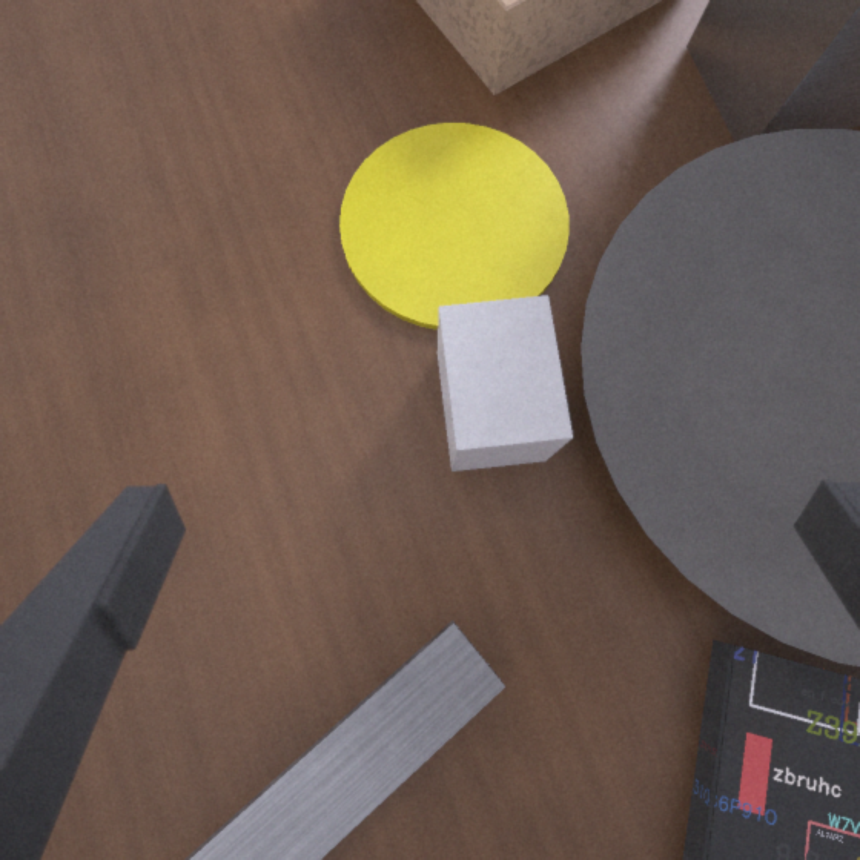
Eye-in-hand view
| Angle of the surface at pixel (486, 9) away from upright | 0° |
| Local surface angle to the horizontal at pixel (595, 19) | 90° |
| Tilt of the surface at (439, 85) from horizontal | 0° |
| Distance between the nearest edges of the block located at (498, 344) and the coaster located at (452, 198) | 8 mm |
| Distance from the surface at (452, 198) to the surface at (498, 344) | 83 mm |
